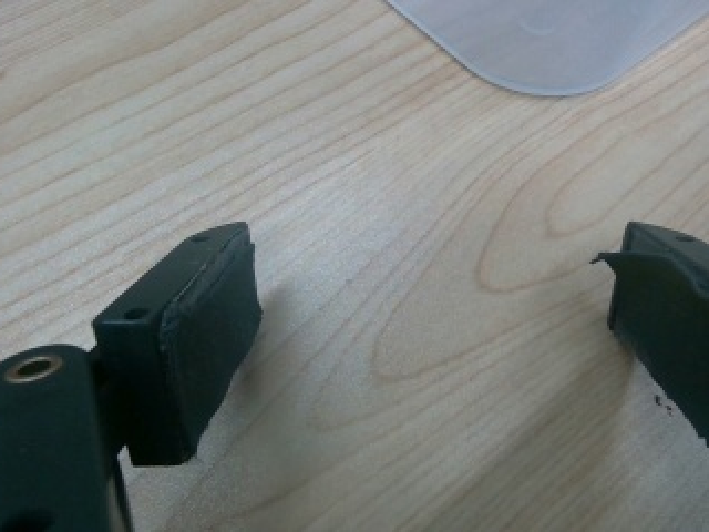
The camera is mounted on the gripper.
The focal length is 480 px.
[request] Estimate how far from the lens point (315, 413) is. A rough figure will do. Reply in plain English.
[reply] 10 cm from the camera.
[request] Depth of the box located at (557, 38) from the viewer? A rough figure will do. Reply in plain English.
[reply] Estimated at 13 cm.
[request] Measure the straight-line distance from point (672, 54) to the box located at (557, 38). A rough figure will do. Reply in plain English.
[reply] Close to 3 cm.
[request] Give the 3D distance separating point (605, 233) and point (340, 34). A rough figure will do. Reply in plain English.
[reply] Just about 9 cm.
